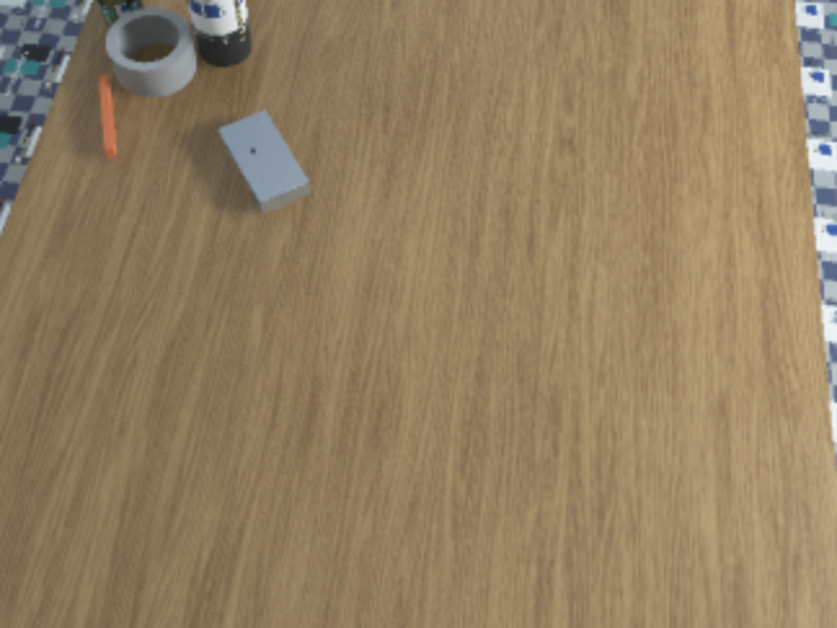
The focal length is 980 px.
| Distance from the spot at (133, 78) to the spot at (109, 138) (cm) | 8.2 |
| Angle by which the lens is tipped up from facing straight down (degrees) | 28 |
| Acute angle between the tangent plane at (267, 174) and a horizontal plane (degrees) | 0 |
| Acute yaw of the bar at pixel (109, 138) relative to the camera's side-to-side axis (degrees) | 78 |
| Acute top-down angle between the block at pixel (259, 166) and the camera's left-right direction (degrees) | 61 |
